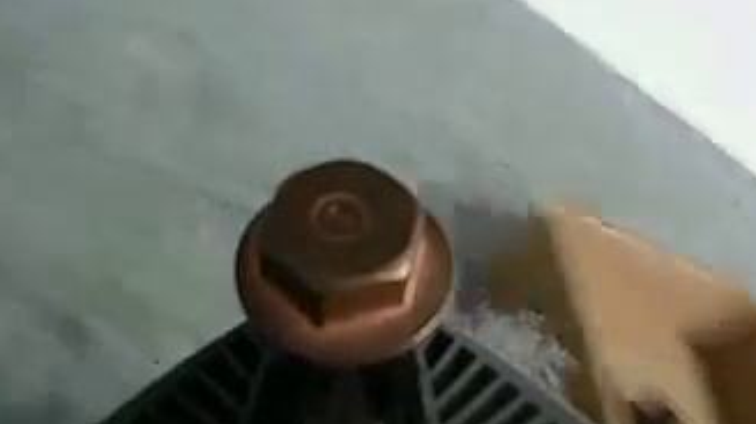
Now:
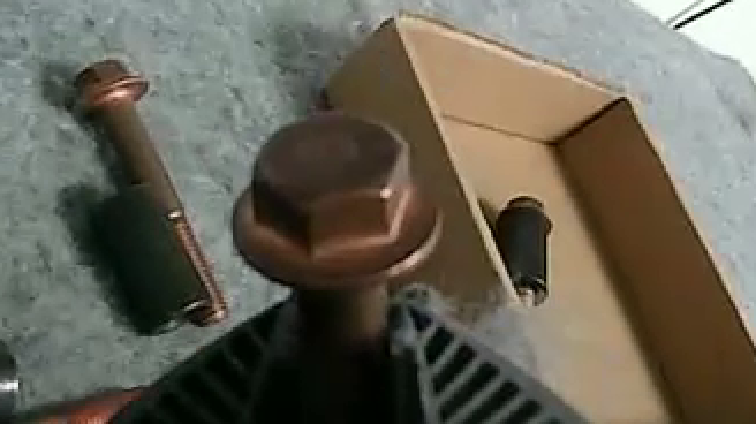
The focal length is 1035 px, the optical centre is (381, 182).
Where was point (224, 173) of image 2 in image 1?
hidden
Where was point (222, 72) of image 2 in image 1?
hidden
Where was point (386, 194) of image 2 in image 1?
moved
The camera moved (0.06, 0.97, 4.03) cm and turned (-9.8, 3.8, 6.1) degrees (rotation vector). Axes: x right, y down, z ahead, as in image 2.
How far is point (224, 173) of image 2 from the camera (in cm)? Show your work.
In image 1: hidden, so can't triangulate
Estimated depth ≈ 27.7 cm
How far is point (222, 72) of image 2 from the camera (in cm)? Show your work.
In image 1: hidden, so can't triangulate
Estimated depth ≈ 29.5 cm
